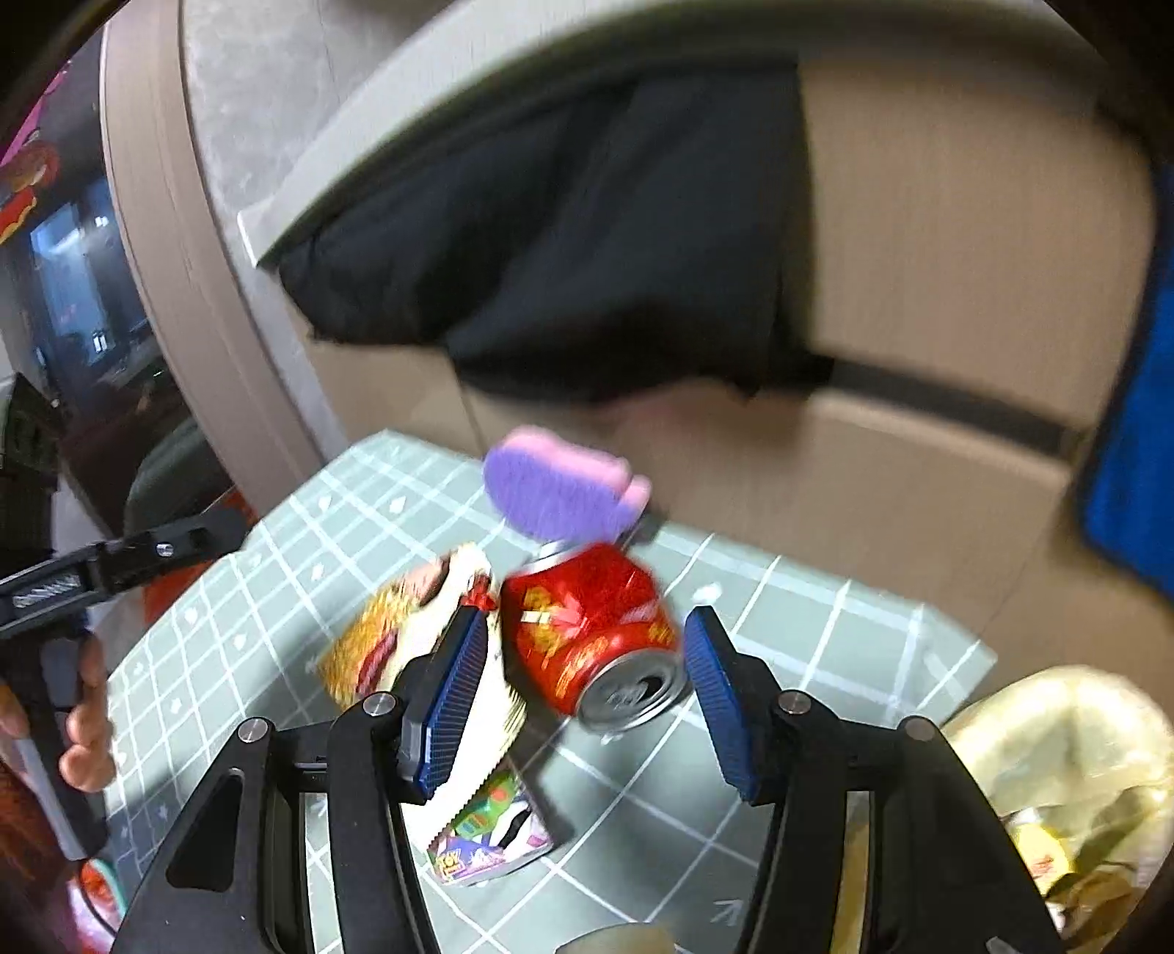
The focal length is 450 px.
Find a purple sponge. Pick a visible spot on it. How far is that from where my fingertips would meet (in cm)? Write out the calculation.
Where the fingertips would meet: at (587, 621), depth ≈ 12.9 cm
Purple sponge: at (552, 488), depth ≈ 27.9 cm
Forward = object depth - fingertip depth = 27.9 - 12.9 = 15.0 cm
Right of the fingertips ≈ -2.1 cm
Down from the fingertips ≈ -4.2 cm
Total distance = sqrt(forward^2 + right^2 + down^2) = sqrt(15.0^2 + (-2.1)^2 + (-4.2)^2) = 15.7 cm
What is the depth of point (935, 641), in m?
0.185
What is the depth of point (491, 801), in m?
0.157
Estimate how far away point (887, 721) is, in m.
0.161
